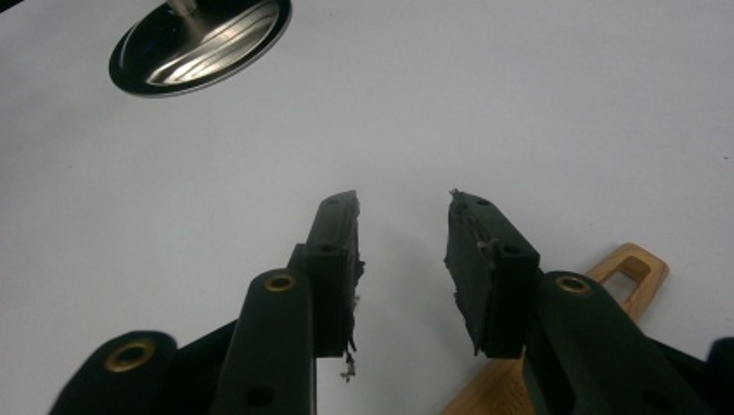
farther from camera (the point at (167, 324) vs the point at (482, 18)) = point at (482, 18)
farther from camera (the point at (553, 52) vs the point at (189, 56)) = point at (189, 56)
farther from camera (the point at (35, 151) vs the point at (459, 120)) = point at (35, 151)
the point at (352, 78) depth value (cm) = 22.7
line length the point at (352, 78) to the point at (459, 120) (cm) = 7.4
